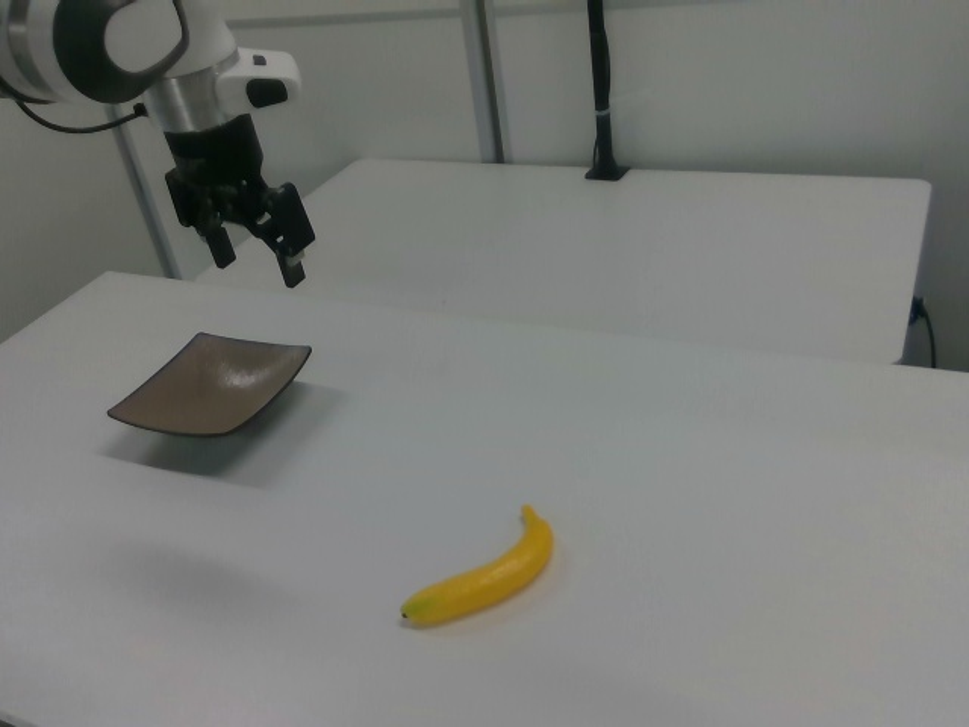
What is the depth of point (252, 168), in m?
0.810
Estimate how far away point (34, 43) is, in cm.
63.2
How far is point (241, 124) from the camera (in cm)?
78.9
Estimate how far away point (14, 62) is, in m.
0.650
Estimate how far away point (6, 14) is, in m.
0.638
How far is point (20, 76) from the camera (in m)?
0.658
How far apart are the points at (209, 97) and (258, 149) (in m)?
0.076
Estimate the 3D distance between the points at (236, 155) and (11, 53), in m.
0.193
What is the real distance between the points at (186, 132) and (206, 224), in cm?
11.4
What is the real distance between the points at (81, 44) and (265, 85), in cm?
16.5
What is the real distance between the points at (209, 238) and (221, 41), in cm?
21.3
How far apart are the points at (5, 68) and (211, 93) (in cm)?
15.1
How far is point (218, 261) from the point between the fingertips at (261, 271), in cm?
4.6
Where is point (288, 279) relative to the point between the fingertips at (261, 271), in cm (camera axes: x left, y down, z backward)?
-3.5, 1.1, 3.6
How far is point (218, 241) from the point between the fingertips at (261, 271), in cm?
5.2
